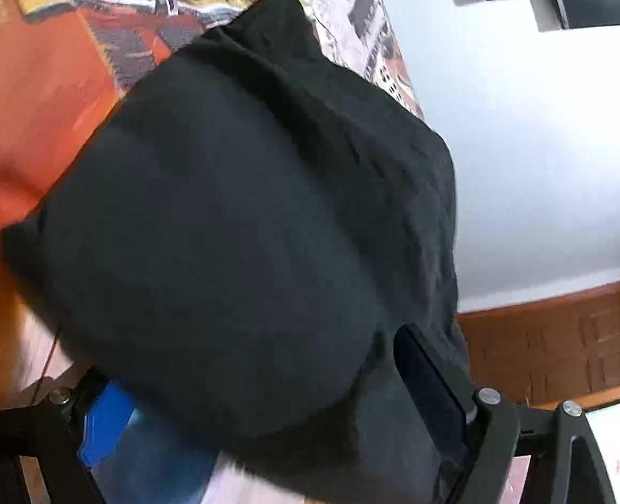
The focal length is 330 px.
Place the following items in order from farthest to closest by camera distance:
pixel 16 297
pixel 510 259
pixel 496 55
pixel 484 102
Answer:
pixel 510 259
pixel 484 102
pixel 496 55
pixel 16 297

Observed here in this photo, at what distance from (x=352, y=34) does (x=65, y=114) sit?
374 millimetres

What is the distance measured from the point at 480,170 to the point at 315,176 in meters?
1.572

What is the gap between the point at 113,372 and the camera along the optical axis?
78 millimetres

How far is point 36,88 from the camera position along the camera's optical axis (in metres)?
0.066

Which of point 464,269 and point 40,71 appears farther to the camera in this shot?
point 464,269

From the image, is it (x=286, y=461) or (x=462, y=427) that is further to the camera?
(x=286, y=461)

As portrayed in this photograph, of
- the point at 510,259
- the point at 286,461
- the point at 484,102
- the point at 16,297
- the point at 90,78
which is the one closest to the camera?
the point at 16,297

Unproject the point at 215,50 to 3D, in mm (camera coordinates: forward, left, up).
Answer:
(122, 41, 90)

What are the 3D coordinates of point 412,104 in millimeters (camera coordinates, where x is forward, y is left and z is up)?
(538, -194, 268)

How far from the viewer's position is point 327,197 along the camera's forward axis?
0.129 metres

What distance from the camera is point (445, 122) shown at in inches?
50.24

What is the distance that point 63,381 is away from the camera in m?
0.070

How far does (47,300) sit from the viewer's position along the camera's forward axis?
0.069m

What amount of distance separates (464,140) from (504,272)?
1053mm

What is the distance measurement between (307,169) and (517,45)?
1.384 metres

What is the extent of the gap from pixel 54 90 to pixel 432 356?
148mm

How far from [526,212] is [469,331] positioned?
936 mm

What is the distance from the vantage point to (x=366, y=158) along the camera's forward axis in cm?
12.9

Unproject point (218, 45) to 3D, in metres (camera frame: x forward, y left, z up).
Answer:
(0.123, 0.039, 0.094)

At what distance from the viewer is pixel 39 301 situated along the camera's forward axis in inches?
2.67

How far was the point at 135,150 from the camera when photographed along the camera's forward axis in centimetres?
9.5

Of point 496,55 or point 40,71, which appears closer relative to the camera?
point 40,71
